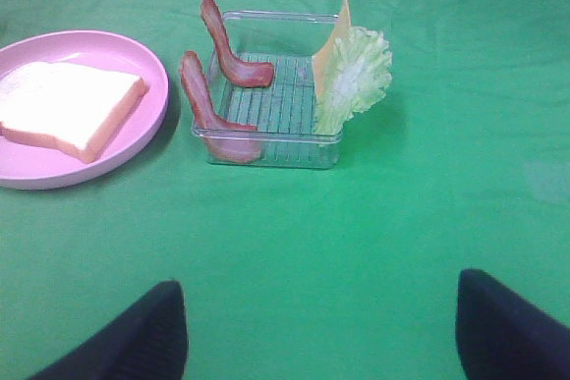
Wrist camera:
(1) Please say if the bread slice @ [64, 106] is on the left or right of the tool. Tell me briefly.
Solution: I'm going with left.
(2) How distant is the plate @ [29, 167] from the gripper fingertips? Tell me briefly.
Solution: The gap is 16.1 inches.
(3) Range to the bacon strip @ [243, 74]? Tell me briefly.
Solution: It's roughly 21.0 inches from the lens.
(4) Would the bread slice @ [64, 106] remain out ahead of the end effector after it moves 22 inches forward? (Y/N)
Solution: N
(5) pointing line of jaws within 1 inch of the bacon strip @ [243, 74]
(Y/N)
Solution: N
